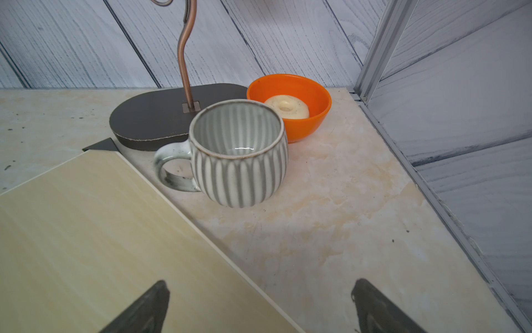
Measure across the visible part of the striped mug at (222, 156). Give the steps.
Real size ≈ 9.5 cm
Edges: (209, 197), (242, 99)
Size in the image = sqrt((242 - 209)^2 + (197 - 99)^2) = 103 px
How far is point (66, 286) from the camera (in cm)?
14.8
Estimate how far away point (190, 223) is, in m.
0.18
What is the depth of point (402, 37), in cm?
32.3
